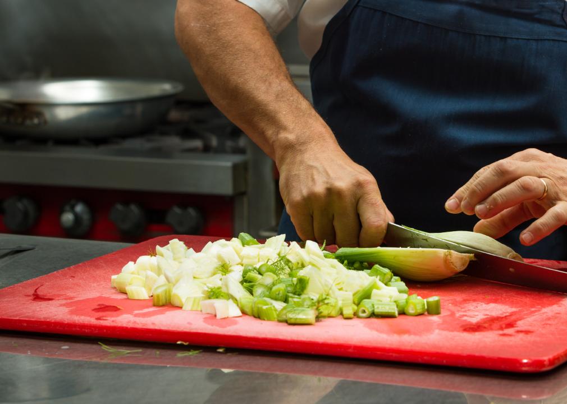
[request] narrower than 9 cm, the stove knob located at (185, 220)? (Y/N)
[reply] Y
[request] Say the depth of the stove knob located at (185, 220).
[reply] About 196 cm.
